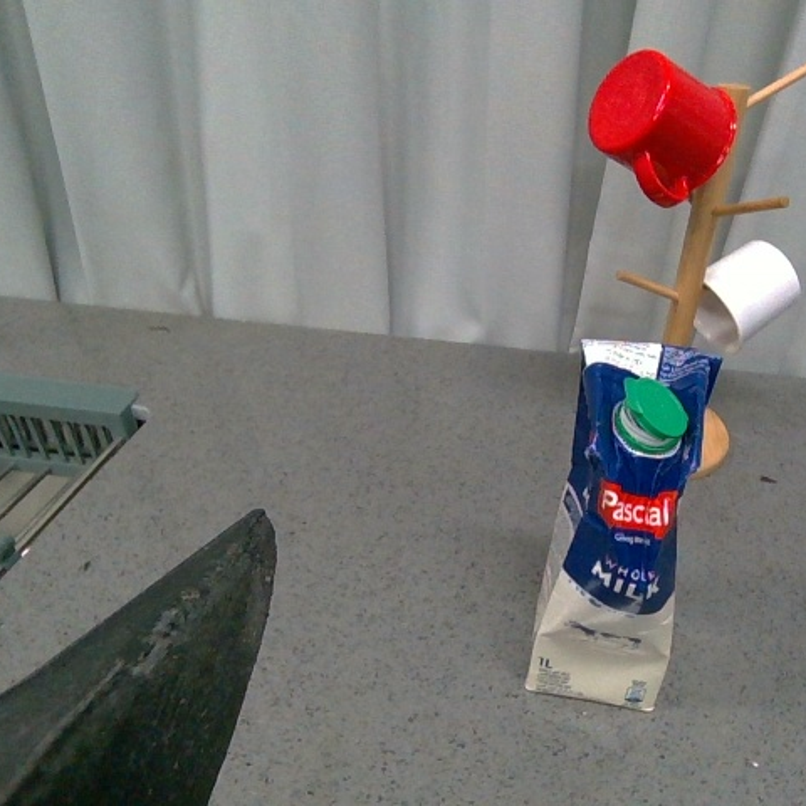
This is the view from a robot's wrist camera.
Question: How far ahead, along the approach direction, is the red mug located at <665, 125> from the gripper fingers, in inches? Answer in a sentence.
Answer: The gripper's remaining advance to be level with the red mug located at <665, 125> is 13.9 inches.

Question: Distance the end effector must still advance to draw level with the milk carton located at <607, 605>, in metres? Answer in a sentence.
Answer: The forward distance from the fingertips along the gripper's pointing direction to the milk carton located at <607, 605> is 0.144 metres.

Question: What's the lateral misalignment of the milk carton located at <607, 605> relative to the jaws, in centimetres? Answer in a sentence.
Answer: Laterally, the milk carton located at <607, 605> lies away from the gripper tips by 4.5 centimetres right.

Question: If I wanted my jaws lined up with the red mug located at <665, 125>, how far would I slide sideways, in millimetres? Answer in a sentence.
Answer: The lateral shift required before the jaws line up with the red mug located at <665, 125> is 97 millimetres right.

